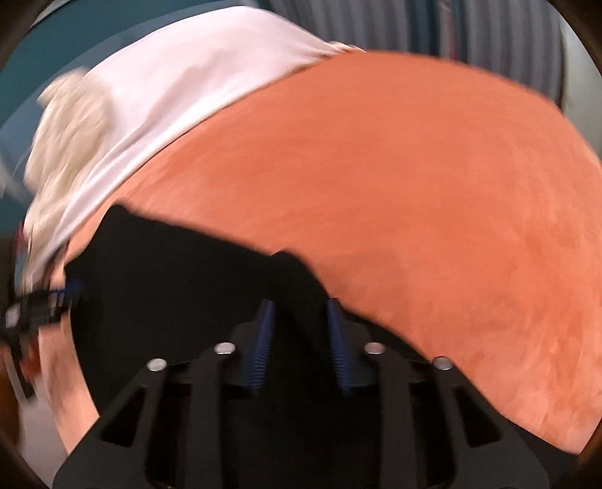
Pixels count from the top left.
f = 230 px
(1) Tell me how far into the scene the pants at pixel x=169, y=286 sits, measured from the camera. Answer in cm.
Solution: Somewhere near 18.4 cm.
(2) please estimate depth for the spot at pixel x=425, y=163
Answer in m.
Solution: The camera is 0.244 m from the spot at pixel x=425, y=163.
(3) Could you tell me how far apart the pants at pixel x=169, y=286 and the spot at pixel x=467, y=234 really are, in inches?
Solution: Somewhere around 11.0 in.
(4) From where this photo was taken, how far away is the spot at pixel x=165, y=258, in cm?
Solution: Depth: 20.5 cm.
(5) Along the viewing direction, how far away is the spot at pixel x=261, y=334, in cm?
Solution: Estimated at 9.1 cm.
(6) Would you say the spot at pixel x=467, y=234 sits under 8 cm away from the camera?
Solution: No
